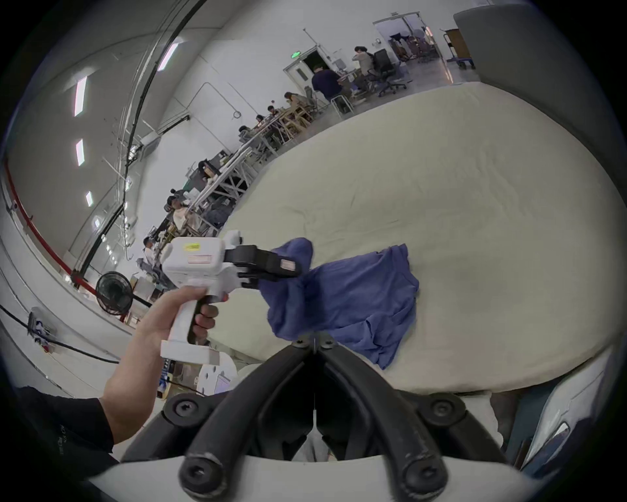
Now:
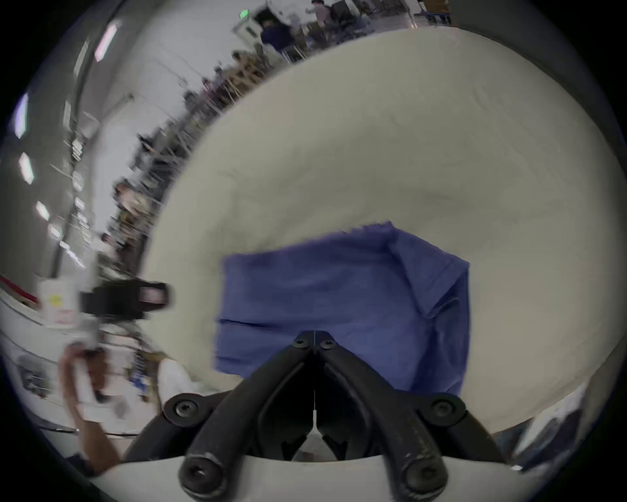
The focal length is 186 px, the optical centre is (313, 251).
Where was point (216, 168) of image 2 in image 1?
[281, 202]
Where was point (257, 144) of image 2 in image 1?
[318, 190]
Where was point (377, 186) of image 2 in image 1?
[400, 225]
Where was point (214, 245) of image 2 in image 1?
hidden
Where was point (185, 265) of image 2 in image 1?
hidden
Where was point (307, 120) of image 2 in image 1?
[357, 177]
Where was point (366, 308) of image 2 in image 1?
[389, 289]
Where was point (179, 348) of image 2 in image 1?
[232, 332]
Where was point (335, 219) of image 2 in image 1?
[374, 243]
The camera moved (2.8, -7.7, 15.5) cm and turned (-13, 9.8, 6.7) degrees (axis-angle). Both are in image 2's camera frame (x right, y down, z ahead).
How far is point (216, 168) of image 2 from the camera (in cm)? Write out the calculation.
Same point in image 1: (281, 202)
Lens distortion: too large to triangulate
Depth ≈ 55.5 cm
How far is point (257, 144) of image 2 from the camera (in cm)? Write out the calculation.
Same point in image 1: (318, 190)
Lens distortion: too large to triangulate
Depth ≈ 44.9 cm
